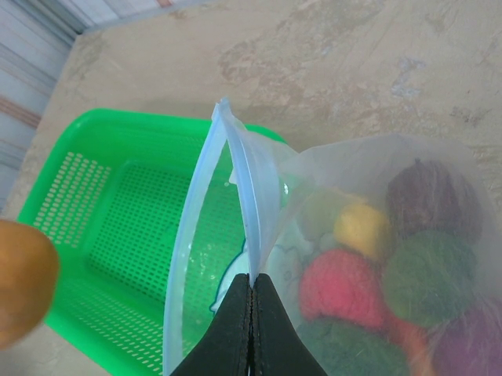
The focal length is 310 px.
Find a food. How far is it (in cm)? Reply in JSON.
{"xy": [427, 278], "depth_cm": 28.9}
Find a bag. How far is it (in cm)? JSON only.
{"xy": [373, 235], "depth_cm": 30.9}
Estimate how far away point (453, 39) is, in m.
0.357
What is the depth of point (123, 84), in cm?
60.0
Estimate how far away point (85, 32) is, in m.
0.757
